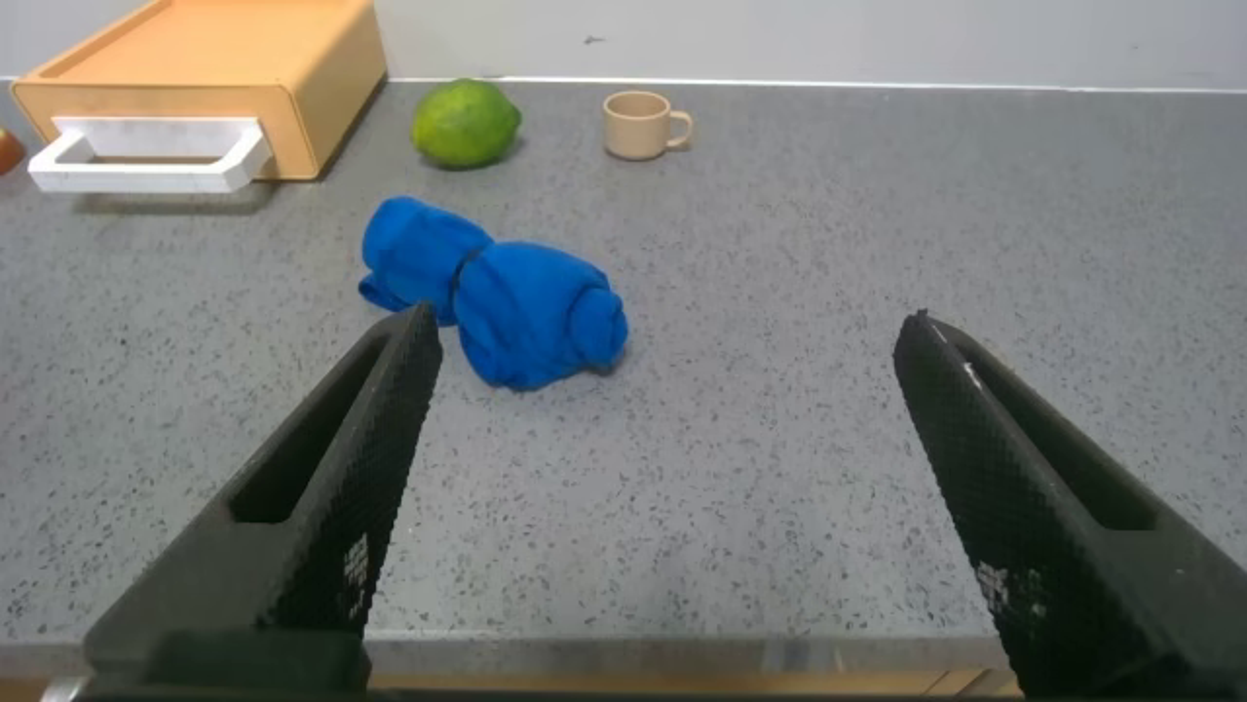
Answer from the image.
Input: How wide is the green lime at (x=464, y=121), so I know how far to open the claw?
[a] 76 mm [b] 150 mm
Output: [a]
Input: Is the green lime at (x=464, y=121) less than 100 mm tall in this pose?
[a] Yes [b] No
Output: [a]
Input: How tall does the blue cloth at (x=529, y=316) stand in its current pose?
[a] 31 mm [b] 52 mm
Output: [b]
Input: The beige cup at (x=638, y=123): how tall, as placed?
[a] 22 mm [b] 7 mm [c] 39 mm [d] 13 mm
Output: [c]
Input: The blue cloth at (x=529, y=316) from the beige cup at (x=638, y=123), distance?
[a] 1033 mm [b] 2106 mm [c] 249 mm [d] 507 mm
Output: [c]
